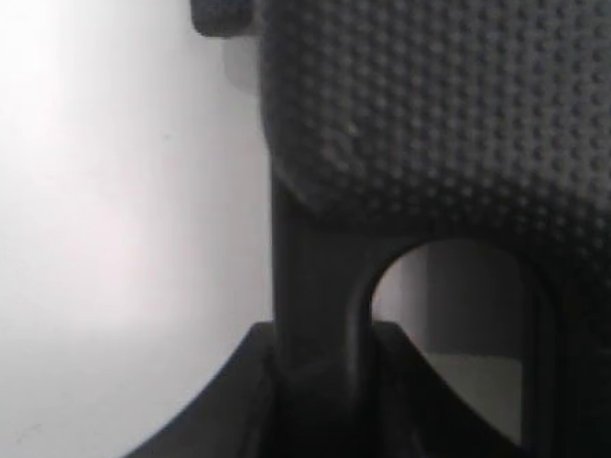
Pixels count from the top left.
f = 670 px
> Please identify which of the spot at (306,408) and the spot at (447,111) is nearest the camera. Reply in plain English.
It looks like the spot at (447,111) is nearer.
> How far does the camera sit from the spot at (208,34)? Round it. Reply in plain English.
Approximately 11 cm.
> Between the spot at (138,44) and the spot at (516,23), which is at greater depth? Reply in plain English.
The spot at (138,44) is farther.
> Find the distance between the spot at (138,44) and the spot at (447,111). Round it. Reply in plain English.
7 cm or so.
